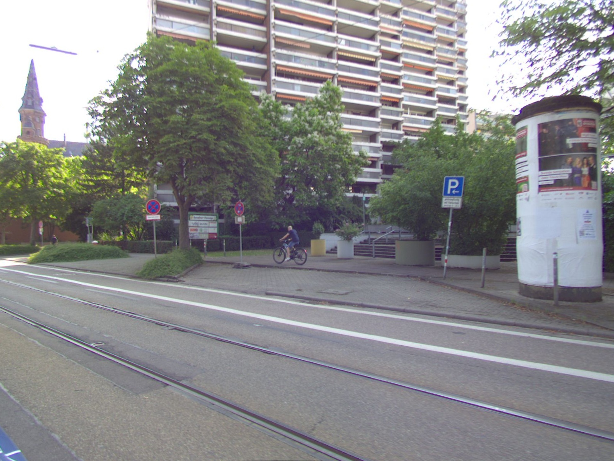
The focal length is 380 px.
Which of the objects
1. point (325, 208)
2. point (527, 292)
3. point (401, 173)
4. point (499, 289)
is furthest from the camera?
point (401, 173)

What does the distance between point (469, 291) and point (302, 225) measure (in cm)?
1953

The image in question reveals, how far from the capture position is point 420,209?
15365 mm

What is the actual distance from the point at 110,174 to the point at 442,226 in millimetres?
33347

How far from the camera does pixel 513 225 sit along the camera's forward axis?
14.7 metres

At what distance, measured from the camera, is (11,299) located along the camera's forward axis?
9.85m

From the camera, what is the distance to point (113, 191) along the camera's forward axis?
119ft

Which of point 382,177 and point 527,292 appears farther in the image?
point 382,177

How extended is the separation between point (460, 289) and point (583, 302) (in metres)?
2.94

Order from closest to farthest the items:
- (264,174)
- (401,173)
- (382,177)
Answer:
(264,174) → (382,177) → (401,173)

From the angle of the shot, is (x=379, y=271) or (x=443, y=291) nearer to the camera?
(x=443, y=291)

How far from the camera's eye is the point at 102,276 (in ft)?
55.0

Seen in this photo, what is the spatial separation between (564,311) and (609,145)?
3.24 metres

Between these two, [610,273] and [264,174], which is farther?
[264,174]

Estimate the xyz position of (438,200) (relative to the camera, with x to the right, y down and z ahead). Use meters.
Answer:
(4.68, -1.03, 13.92)

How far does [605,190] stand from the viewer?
7788mm

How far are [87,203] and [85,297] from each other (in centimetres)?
3148

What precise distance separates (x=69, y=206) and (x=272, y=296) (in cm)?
3347

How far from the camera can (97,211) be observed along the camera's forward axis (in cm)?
3866

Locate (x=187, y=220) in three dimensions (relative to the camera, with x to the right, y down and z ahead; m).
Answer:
(-11.94, -0.97, 37.66)

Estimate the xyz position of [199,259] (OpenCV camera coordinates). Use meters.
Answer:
(-4.39, 1.17, 15.44)

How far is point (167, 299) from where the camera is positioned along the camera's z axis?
9769 mm

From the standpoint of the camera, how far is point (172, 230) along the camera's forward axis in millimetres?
32308
